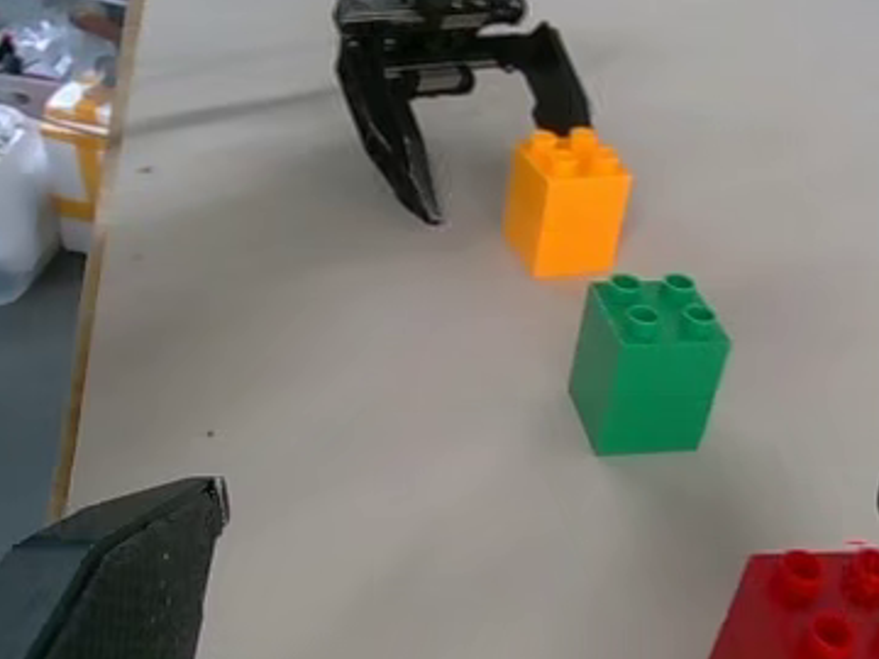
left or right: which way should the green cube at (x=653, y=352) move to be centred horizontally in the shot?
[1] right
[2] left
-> [2]
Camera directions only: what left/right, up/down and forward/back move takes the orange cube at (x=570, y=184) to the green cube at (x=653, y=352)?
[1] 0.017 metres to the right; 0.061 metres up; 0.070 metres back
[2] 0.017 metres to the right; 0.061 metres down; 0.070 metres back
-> [2]
